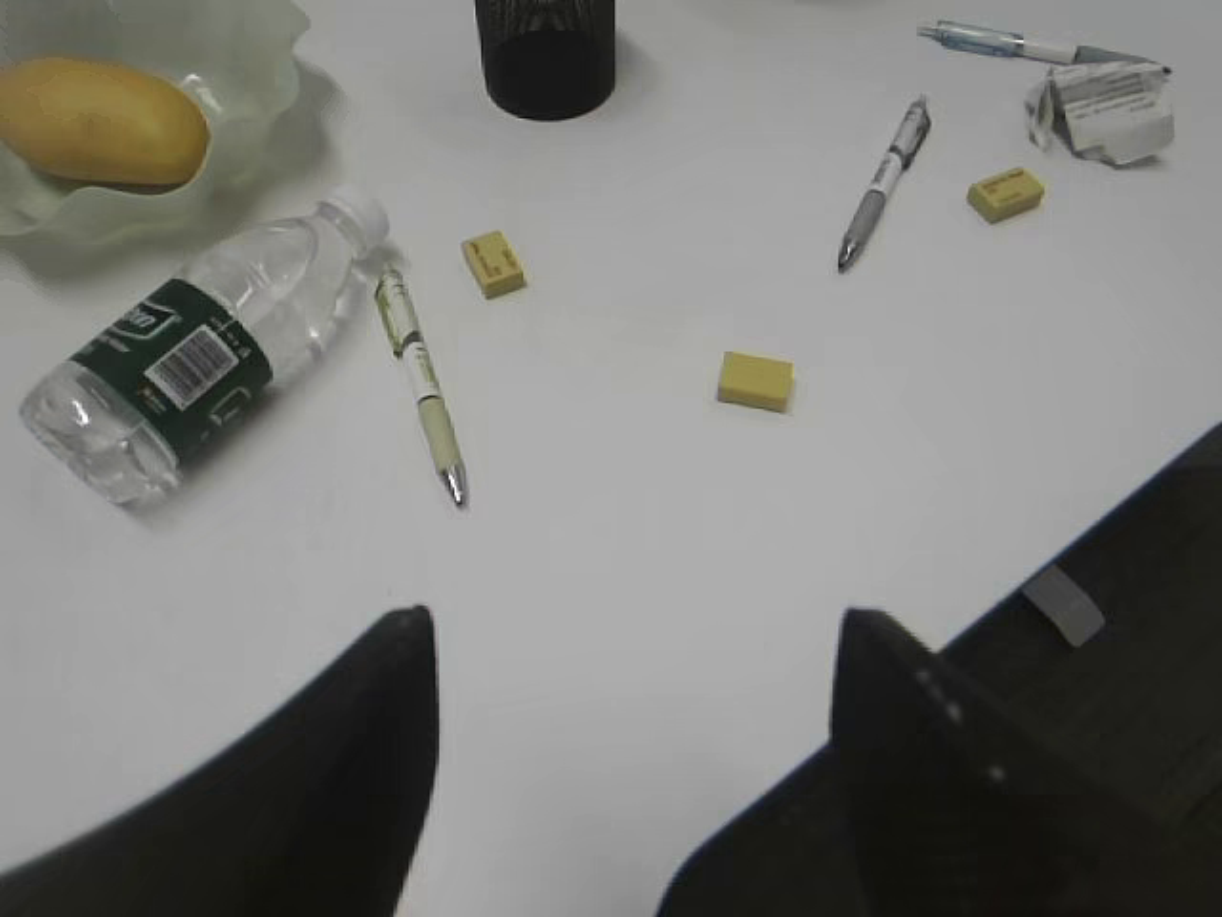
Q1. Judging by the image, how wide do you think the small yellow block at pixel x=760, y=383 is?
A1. 2.2 cm

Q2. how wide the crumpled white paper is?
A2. 4.9 cm

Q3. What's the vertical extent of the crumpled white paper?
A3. 3.7 cm

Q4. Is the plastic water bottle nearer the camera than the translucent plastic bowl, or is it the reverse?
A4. the plastic water bottle

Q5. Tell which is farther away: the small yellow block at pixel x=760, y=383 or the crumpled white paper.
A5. the crumpled white paper

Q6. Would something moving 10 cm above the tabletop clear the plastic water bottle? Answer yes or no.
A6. yes

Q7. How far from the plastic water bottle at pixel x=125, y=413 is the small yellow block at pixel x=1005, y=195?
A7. 42.0 cm

